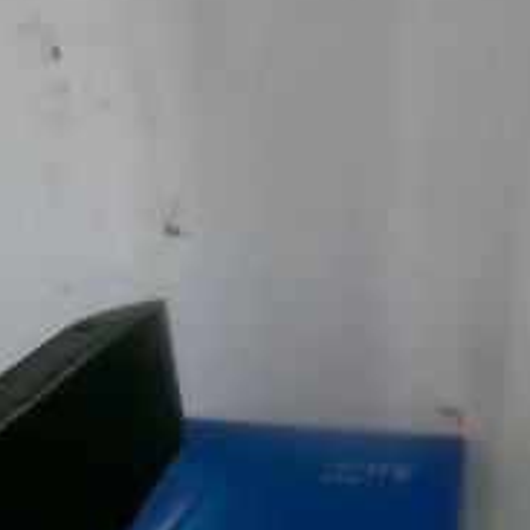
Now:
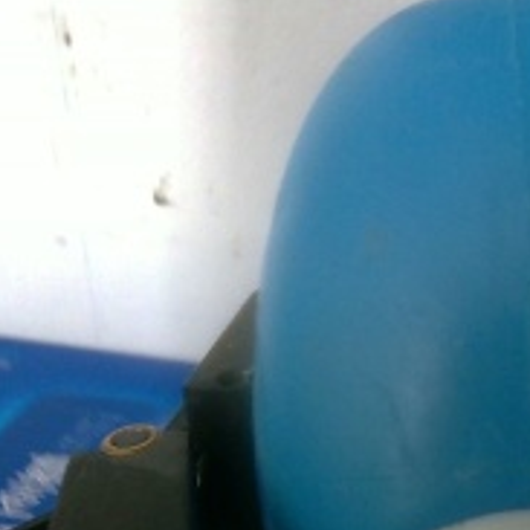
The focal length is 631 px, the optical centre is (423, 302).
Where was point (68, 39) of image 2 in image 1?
[55, 52]
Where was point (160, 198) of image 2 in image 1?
[172, 229]
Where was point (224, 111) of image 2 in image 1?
[237, 117]
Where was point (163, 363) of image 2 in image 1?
[189, 424]
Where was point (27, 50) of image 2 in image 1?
[12, 71]
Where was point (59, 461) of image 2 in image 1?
out of view
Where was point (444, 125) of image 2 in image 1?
out of view
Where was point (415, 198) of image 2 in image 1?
out of view
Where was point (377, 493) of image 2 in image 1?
out of view
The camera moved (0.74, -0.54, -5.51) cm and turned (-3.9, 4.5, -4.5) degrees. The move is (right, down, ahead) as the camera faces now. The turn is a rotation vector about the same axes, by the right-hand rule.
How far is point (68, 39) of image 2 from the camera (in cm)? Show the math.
Match in image 1: (55, 52)
Lens distortion: small
Corrected for the turn = (55, 52) rotated by (3.9, -4.5, 4.5) degrees = (-4, -47)
Parallax in y = -47 - 39 = -86 px
Pixels from centre = -47 - 302 = -349 px
Depth = (focal length * move down - pixels from centre * move ahead) / parallax = (631 * (-0.54) - (-349) * (-5.51)) / (-86) = (-340.74 - 1922.99) / (-86) = -2263.73 / (-86) = 26.3 cm
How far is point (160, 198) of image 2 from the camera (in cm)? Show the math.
Match in image 1: (172, 229)
Lens distortion: small
Corrected for the turn = (172, 229) rotated by (3.9, -4.5, 4.5) degrees = (118, 159)
Parallax in x = 118 - 160 = -42 px
Pixels from centre = 118 - 423 = -305 px
Depth = (focal length * move right - pixels from centre * move ahead) / parallax = (631 * 0.74 - (-305) * (-5.51)) / (-42) = (466.94 - 1680.55) / (-42) = -1213.61 / (-42) = 28.9 cm
